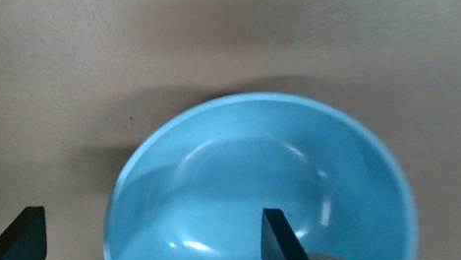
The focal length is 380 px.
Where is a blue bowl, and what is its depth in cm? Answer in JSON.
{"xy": [245, 153], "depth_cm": 19.9}
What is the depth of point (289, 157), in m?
0.199
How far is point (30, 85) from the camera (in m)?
0.198
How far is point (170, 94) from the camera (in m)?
0.199
